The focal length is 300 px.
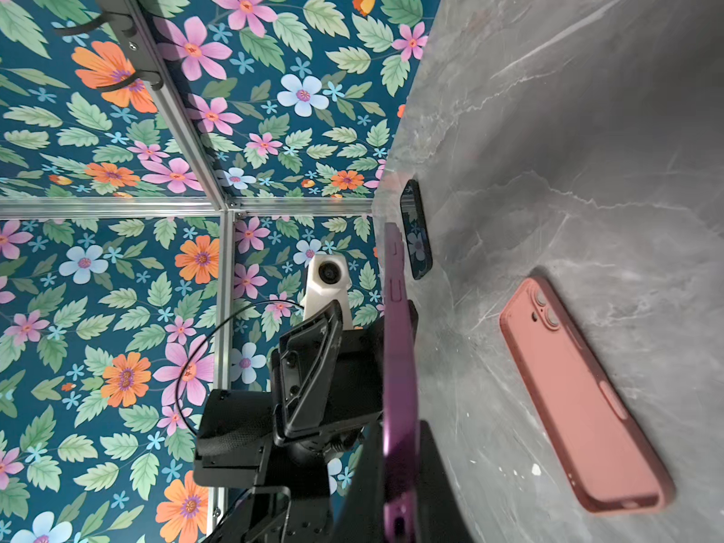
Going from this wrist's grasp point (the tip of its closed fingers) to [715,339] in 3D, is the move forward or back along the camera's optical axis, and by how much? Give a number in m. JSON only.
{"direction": "forward", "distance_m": 0.033}

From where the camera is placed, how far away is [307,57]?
19.75 inches

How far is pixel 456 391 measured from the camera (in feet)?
1.332

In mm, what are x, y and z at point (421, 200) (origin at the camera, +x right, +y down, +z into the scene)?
(102, -110, 490)

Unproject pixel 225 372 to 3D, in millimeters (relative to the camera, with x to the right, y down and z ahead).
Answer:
(-313, 220, 758)

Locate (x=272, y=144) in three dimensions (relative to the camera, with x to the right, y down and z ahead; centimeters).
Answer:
(-19.1, -26.1, 68.3)

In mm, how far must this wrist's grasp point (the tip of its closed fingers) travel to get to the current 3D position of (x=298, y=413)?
136

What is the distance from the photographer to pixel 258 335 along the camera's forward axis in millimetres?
822

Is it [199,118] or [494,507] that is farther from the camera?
[199,118]

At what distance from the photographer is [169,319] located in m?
0.799

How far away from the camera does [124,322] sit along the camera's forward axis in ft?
2.575

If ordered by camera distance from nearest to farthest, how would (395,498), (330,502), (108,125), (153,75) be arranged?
(395,498) → (330,502) → (153,75) → (108,125)

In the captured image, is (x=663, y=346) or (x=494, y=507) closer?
(x=663, y=346)

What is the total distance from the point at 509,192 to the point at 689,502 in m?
0.227

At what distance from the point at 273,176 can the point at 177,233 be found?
0.301 meters

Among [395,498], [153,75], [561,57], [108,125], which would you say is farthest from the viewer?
[108,125]

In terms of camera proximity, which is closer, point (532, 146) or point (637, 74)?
point (637, 74)

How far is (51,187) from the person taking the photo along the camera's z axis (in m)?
0.764

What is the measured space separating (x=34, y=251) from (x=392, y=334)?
1048 mm

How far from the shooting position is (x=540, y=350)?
0.245 m

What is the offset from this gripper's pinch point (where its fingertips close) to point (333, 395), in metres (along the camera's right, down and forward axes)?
(-0.028, 0.034, 0.126)

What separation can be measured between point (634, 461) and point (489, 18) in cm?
36.6

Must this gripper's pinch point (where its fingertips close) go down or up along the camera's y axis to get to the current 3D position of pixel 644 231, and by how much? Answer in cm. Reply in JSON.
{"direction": "up", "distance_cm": 6.9}

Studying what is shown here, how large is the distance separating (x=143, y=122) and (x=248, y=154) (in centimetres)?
18.1

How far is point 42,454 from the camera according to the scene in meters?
0.702

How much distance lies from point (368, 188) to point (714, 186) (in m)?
0.787

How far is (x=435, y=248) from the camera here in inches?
17.46
